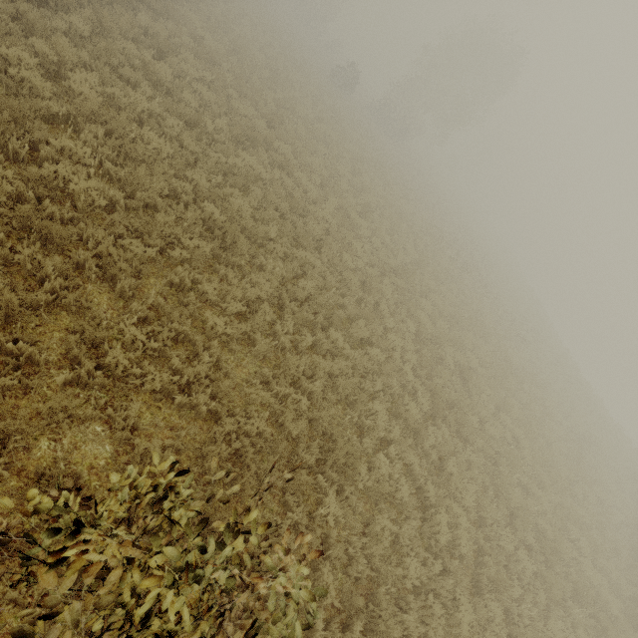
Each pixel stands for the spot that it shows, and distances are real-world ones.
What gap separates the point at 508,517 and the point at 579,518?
551 centimetres

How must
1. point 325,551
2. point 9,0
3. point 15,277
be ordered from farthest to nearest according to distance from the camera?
point 9,0 > point 325,551 > point 15,277

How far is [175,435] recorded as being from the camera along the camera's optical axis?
4.61 meters

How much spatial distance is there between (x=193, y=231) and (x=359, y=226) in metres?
8.64

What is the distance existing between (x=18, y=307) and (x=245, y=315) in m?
3.64

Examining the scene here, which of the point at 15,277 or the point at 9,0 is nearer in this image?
the point at 15,277

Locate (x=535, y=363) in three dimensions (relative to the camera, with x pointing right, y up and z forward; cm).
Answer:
(1399, -286, 2058)

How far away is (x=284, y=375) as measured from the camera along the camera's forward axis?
6.32 meters

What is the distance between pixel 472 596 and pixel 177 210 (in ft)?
33.5

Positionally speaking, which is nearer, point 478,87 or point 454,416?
point 454,416

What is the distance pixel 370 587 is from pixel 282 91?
2099 centimetres

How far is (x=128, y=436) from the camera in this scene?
162 inches

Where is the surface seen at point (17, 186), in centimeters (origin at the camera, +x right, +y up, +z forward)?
(-455, 199, 481)

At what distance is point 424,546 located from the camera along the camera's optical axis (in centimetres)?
652

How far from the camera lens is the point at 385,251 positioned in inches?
531

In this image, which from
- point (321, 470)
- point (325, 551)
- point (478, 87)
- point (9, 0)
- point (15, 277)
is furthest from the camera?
point (478, 87)

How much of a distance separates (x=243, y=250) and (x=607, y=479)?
21.0 m

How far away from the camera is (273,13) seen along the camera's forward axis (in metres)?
31.9

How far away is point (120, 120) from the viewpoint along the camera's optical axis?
6.98 meters

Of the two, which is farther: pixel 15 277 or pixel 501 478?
pixel 501 478
